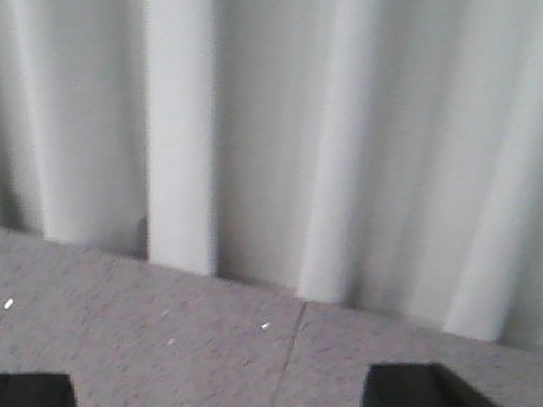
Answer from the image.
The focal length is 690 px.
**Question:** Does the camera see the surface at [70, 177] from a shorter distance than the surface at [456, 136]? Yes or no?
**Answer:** No.

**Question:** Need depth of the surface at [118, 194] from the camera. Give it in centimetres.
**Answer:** Depth: 66.6 centimeters.

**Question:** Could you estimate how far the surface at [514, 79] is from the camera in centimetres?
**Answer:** That's 51.7 centimeters.

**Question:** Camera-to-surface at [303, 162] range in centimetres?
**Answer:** I'd estimate 58.9 centimeters.

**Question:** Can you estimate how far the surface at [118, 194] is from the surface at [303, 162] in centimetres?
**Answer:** About 19.4 centimeters, straight-line.

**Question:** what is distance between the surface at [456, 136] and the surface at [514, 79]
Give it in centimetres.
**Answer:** That's roughly 5.7 centimeters.

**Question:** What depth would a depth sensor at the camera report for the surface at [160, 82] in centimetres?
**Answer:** It's 56.4 centimeters away.

